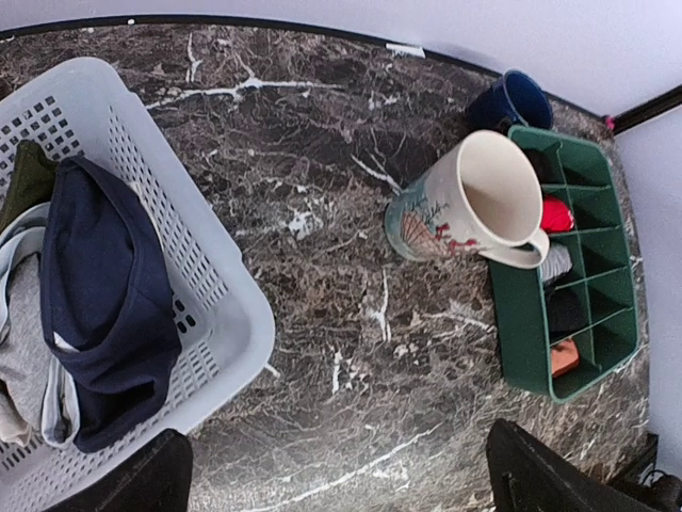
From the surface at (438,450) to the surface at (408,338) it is 5.3 inches.
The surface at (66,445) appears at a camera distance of 8.1 inches.
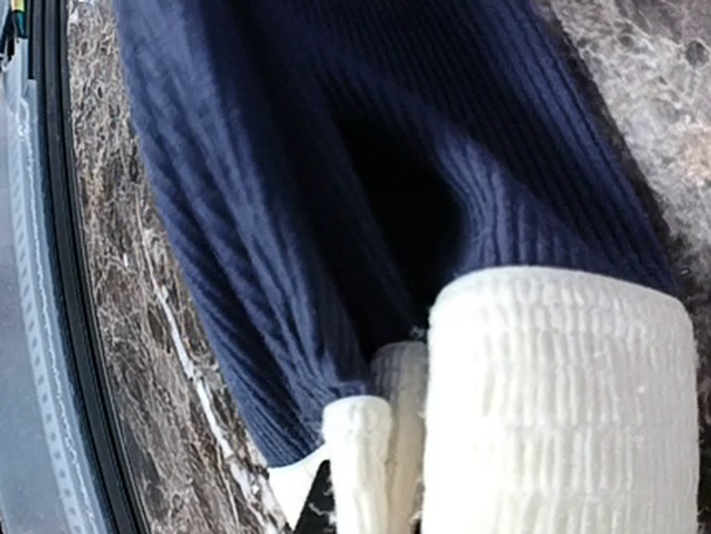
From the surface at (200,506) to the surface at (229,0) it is 5.8 inches.
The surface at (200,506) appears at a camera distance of 6.6 inches.
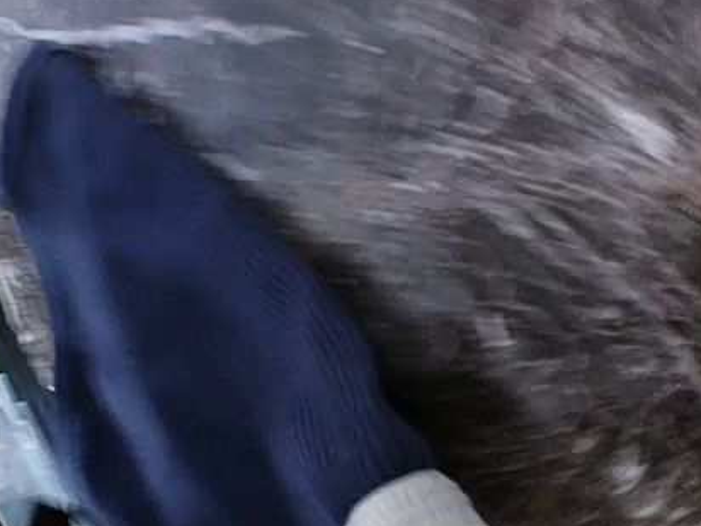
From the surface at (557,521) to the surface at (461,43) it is 3.2 inches.
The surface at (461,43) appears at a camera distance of 3.5 inches.
